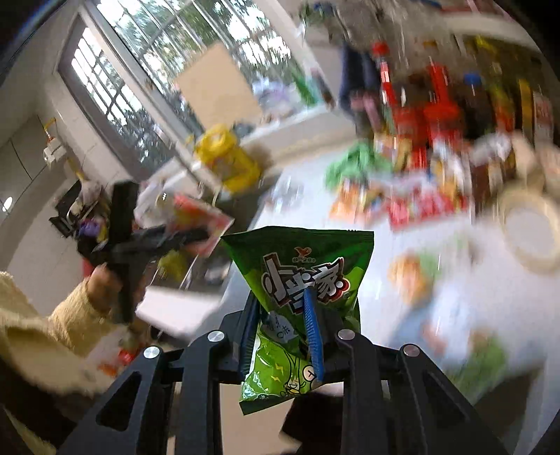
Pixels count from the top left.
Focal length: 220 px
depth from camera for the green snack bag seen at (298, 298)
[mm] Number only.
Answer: 109
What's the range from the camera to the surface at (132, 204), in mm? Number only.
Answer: 225
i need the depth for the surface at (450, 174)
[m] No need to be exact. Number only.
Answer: 0.26
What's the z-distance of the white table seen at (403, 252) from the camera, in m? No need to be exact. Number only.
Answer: 0.27
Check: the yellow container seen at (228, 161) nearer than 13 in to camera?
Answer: no
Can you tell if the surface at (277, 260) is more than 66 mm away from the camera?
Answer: yes
